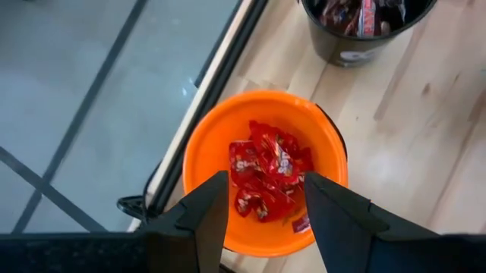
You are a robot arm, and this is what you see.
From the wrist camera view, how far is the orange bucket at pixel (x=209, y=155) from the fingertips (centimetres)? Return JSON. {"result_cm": 19.1}
